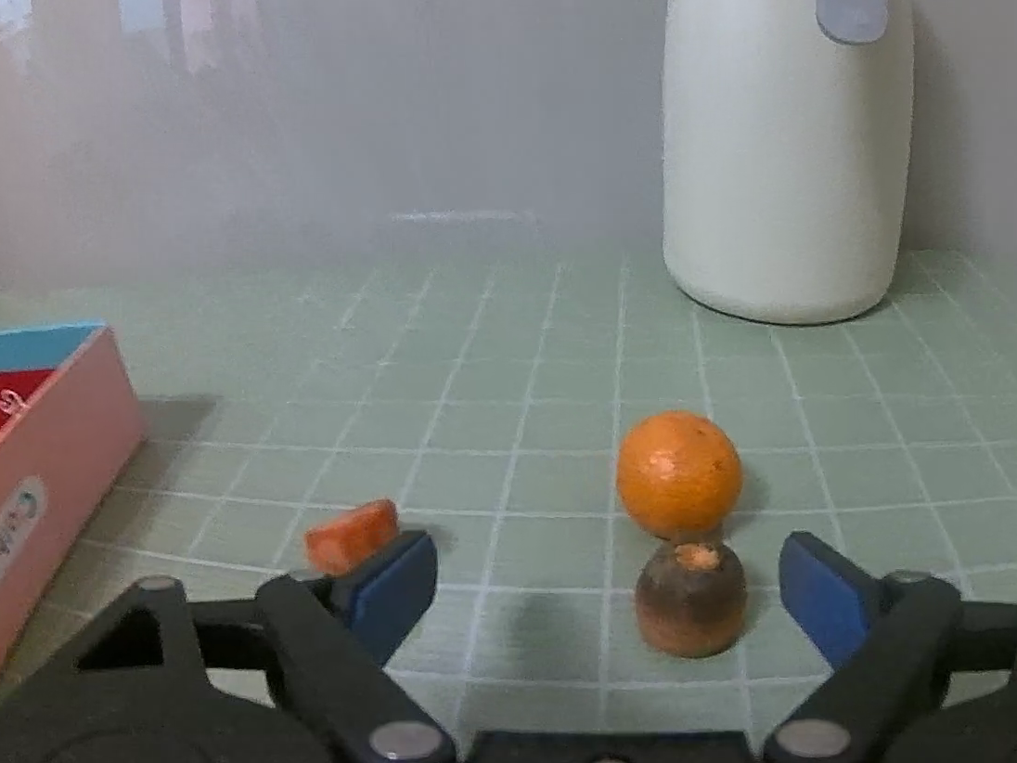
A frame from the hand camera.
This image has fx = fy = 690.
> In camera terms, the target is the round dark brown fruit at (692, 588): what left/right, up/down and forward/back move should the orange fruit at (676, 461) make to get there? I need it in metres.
Right by 0.001 meters, then down by 0.028 meters, then back by 0.031 meters
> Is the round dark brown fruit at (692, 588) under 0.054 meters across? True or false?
True
